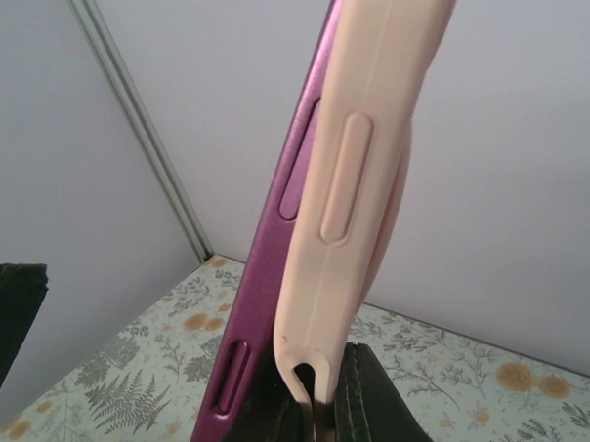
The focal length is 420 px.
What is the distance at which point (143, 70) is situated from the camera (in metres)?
0.696

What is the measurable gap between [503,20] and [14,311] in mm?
361

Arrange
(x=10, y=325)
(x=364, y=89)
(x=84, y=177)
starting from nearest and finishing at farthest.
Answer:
1. (x=364, y=89)
2. (x=10, y=325)
3. (x=84, y=177)

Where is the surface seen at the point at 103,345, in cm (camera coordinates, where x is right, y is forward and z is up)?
(-33.2, 73.9, -21.7)

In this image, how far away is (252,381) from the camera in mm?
72

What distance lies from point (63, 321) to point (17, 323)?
0.736 metres

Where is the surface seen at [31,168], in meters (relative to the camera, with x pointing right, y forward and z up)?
(-0.411, 0.672, 0.082)

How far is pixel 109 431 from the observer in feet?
1.901

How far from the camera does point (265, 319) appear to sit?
0.069 m

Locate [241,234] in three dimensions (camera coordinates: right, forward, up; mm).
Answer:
(-99, 798, -26)

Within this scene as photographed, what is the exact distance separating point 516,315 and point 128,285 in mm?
681

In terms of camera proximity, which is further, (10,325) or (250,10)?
(250,10)

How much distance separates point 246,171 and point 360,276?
24.17 inches

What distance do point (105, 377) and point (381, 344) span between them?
437 mm

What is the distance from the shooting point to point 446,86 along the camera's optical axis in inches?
14.77

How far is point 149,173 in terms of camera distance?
82.2 cm

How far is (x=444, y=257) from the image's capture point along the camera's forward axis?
1.633 feet

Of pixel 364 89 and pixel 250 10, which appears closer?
pixel 364 89

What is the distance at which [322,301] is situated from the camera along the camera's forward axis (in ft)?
0.206

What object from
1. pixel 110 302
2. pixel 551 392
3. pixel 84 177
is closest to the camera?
pixel 551 392

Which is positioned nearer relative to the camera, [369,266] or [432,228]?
[369,266]

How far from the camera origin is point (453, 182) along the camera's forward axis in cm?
42.9
